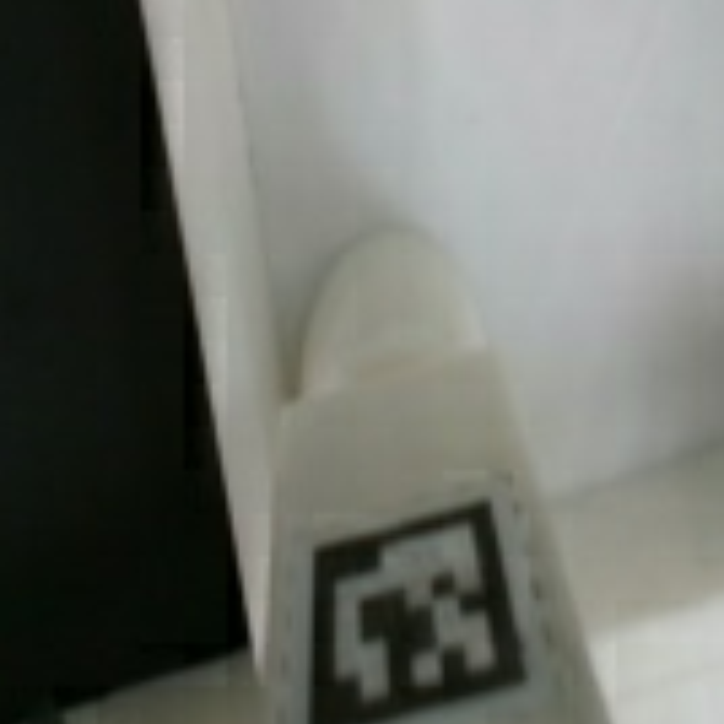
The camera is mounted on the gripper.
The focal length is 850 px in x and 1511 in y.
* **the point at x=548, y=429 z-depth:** 154 millimeters
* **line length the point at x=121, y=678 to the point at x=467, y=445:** 92 millimeters
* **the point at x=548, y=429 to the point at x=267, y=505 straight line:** 54 millimeters
